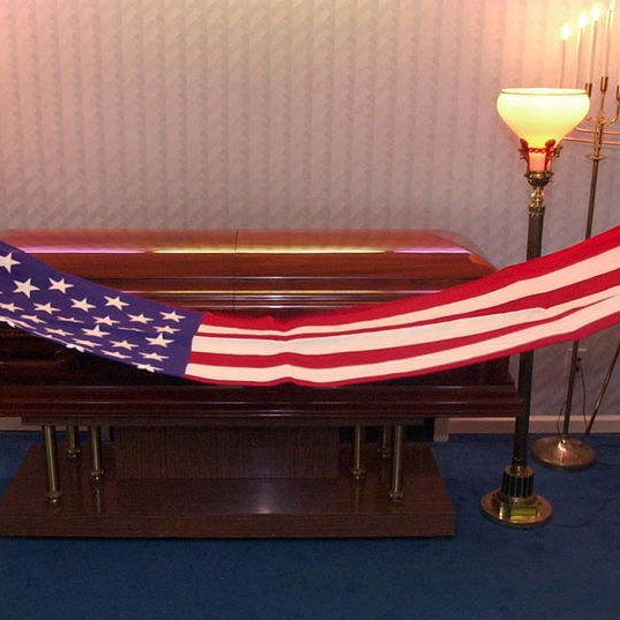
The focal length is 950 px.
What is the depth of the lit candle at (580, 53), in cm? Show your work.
Edge pixels: (582, 14), (582, 88)
Physical size ≈ 29.3 cm
Size in the image = 88 - 14 = 74 px
Depth = focal length · physical size / size in the image = 950 · 29.3 / 74 = 376.1 cm
